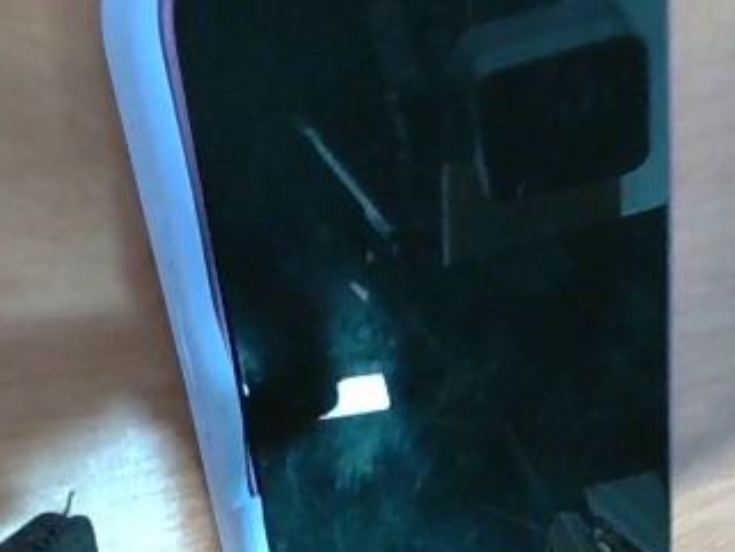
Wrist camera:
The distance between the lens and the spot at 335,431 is 116 mm.
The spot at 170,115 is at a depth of 94 mm.
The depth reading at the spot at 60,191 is 101 mm.
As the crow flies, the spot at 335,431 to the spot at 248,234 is 30 mm.
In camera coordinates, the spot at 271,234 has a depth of 104 mm.
